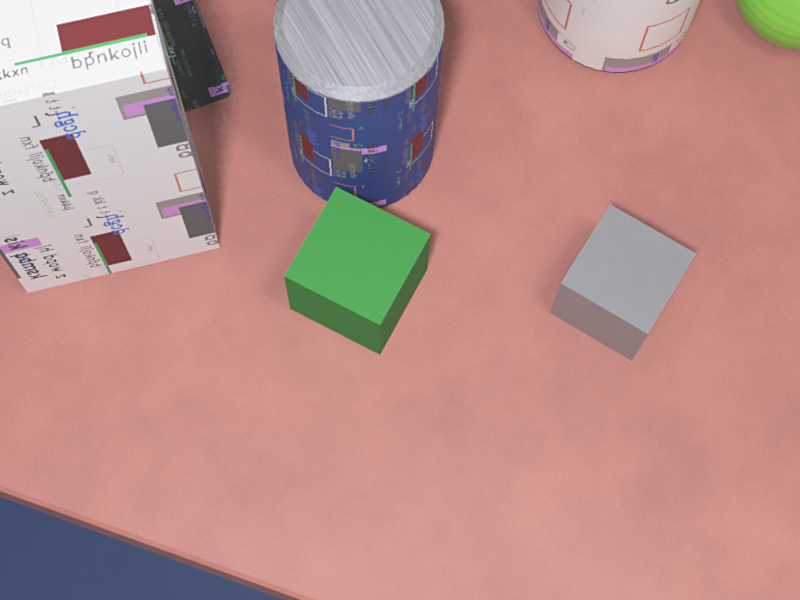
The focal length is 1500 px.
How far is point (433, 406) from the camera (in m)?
0.655
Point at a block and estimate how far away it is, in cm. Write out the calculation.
Position in the image: (621, 282)
Edge pixels: (578, 256), (663, 307)
Apparent size = √((663 - 578)² + (307 - 256)²) = 99 px
True size ≈ 4.2 cm
Depth = focal length · true size / apparent size = 1500 · 4.2 / 99 = 63.6 cm
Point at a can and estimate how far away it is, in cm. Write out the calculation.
Position in the image: (360, 93)
Edge pixels: (284, 104), (437, 104)
Apparent size = 437 - 284 = 153 px
True size ≈ 6.2 cm
Depth = focal length · true size / apparent size = 1500 · 6.2 / 153 = 60.8 cm
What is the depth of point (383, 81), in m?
0.568
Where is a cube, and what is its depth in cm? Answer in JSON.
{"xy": [357, 270], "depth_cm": 62.6}
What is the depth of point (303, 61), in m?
0.570
